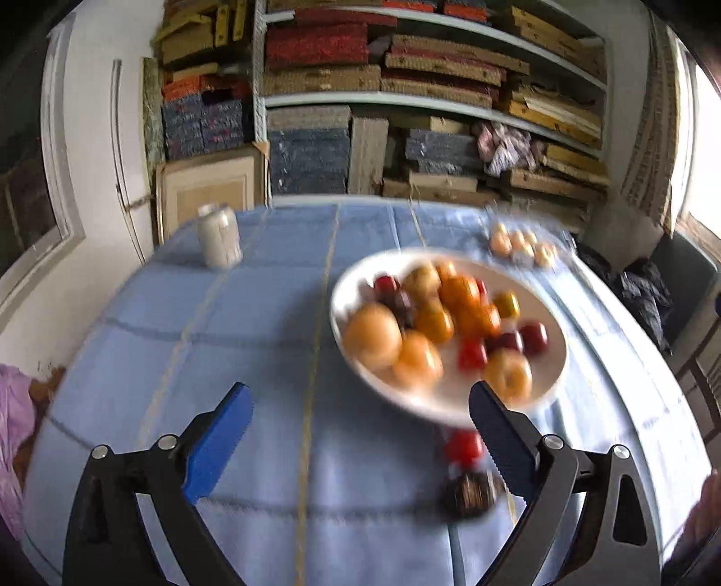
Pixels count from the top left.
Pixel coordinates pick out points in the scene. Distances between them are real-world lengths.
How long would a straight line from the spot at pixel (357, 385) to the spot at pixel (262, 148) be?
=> The 3D distance between the spot at pixel (357, 385) and the spot at pixel (262, 148) comes to 1.224 m.
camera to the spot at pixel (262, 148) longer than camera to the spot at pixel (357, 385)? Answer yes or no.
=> Yes
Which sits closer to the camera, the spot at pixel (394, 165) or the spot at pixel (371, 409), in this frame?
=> Comparing how far the spot at pixel (394, 165) and the spot at pixel (371, 409) are from the camera, the nearer is the spot at pixel (371, 409).
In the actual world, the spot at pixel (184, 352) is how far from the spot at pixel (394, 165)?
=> The distance separating the spot at pixel (184, 352) and the spot at pixel (394, 165) is roughly 1.338 m.
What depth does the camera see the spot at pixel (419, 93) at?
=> The spot at pixel (419, 93) is at a depth of 0.952 m.
